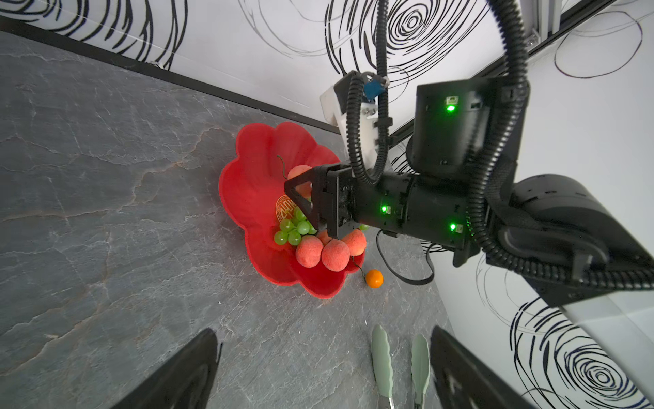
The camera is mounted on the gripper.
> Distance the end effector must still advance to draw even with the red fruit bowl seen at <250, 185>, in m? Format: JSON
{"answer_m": 0.246}
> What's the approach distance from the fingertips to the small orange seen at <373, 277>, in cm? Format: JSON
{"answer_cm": 26.2}
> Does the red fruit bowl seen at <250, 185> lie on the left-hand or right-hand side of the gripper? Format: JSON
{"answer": "left"}
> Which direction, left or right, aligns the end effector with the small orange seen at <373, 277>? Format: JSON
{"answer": "right"}
